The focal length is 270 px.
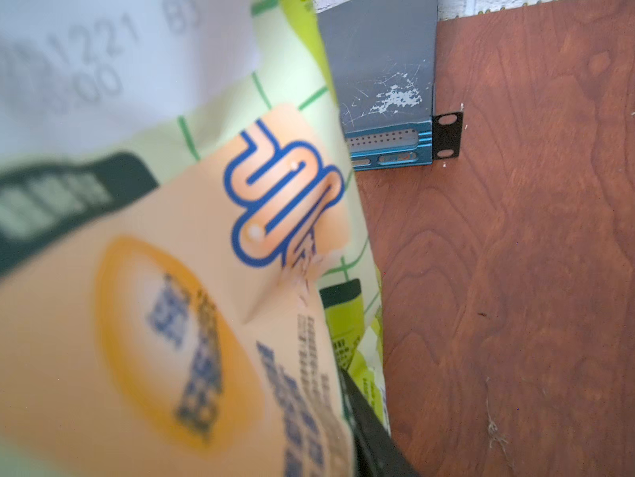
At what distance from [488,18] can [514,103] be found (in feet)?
0.505

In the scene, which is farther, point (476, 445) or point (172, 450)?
point (476, 445)

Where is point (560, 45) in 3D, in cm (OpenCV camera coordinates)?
(22.1, -16.6, 27.5)

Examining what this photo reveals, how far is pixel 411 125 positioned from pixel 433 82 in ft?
0.154

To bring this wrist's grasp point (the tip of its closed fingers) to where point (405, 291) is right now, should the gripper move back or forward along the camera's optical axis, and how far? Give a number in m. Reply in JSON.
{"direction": "forward", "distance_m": 0.103}

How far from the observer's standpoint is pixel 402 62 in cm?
26.8

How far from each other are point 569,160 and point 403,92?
0.418 ft

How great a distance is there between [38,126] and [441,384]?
195 millimetres

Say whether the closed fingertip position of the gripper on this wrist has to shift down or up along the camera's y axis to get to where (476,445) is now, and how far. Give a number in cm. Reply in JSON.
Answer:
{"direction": "down", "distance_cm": 4.8}

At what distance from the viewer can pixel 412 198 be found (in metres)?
0.238

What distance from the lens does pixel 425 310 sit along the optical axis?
0.188m

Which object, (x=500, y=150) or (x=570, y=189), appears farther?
(x=500, y=150)

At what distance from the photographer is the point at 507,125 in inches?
9.70

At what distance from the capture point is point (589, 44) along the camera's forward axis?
0.264 m

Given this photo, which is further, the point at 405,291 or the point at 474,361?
the point at 405,291

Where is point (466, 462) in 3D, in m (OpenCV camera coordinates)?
(0.072, 0.103, 0.145)

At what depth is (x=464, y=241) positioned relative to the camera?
20.4 cm

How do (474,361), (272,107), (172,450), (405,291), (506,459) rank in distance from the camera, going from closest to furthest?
(172,450), (272,107), (506,459), (474,361), (405,291)

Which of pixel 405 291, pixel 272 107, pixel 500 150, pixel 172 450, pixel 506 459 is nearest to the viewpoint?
pixel 172 450

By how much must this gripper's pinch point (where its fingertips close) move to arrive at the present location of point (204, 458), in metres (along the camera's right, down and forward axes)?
(-0.006, -0.016, -0.054)

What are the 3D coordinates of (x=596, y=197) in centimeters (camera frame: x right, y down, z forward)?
(17.5, -2.4, 19.4)

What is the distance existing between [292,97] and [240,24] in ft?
0.056

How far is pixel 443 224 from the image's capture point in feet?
0.709

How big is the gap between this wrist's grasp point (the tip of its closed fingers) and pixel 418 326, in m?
0.116

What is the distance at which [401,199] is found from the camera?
24.1cm

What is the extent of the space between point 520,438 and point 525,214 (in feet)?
0.417

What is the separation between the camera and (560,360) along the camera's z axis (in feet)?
0.514
